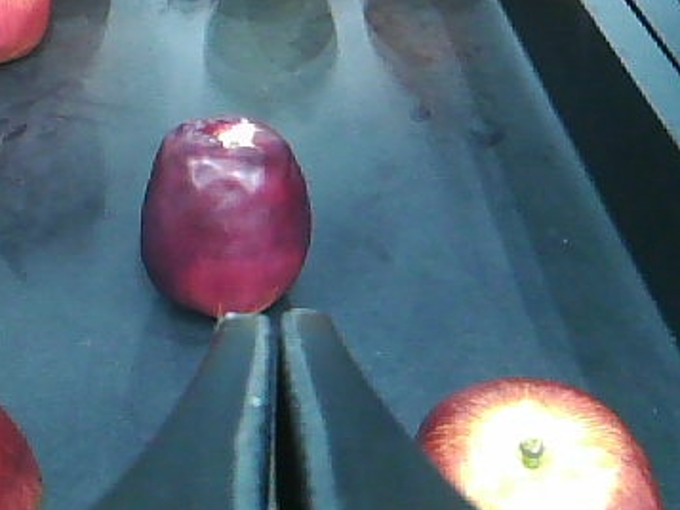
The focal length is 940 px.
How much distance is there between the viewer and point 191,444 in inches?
3.39

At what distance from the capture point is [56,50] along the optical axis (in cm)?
58.0

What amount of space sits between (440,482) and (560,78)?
19.96 inches

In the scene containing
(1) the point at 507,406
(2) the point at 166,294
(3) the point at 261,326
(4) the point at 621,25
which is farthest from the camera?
(4) the point at 621,25

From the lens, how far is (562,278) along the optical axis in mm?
463

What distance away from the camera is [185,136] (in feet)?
1.276

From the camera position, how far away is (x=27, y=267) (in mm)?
439

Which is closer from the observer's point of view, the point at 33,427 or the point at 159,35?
the point at 33,427

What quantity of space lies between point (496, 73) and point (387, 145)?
4.32 inches

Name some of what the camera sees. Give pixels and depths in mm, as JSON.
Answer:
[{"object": "maroon apple", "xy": [225, 214], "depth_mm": 375}, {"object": "red-and-yellow apple", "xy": [543, 486], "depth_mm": 289}]

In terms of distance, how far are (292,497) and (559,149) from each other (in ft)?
1.526

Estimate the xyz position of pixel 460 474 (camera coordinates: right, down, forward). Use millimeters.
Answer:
(35, 65, 293)

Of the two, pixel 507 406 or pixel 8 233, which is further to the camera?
pixel 8 233

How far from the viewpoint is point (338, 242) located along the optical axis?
47.0cm

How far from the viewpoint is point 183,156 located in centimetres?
38.0

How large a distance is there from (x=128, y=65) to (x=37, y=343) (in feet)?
0.751

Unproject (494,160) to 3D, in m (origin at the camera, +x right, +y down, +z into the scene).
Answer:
(0.085, -0.053, 0.528)

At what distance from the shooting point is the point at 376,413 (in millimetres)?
94
